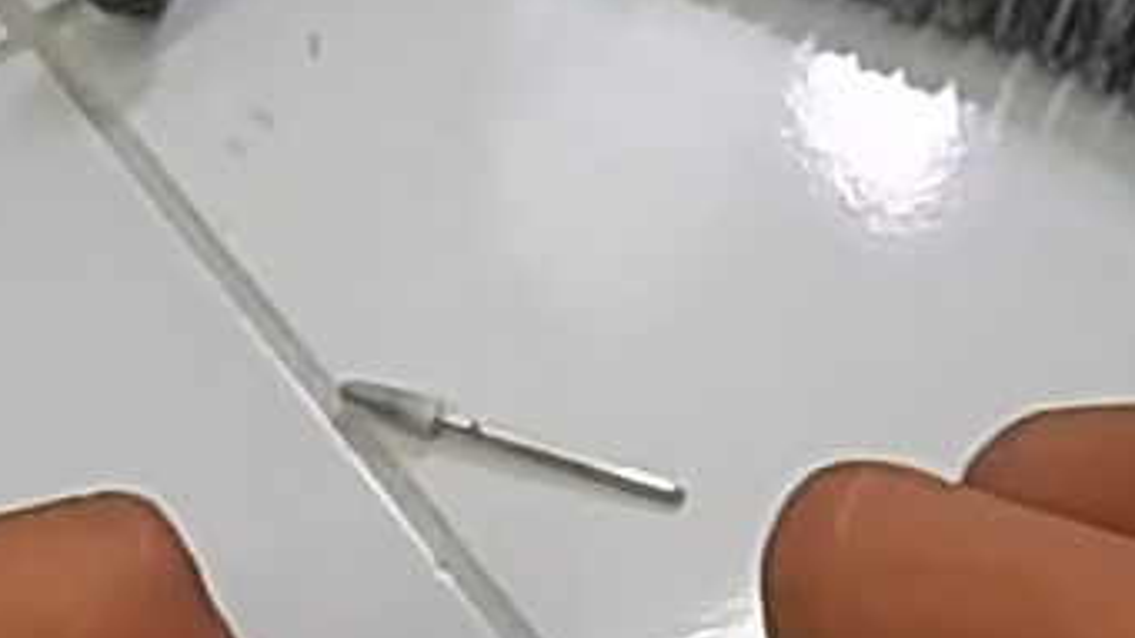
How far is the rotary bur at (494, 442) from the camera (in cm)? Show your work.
Opposite edges: (337, 389), (684, 506)
Actual span ≈ 4.6 cm
Span in the image = √((684 − 337)² + (506 − 389)²) = 366 px
Focal length ≈ 2160 px
Distance from the camera = focal length × actual span ÷ span in the image = 2160 × 4.6 ÷ 366 = 27.1 cm
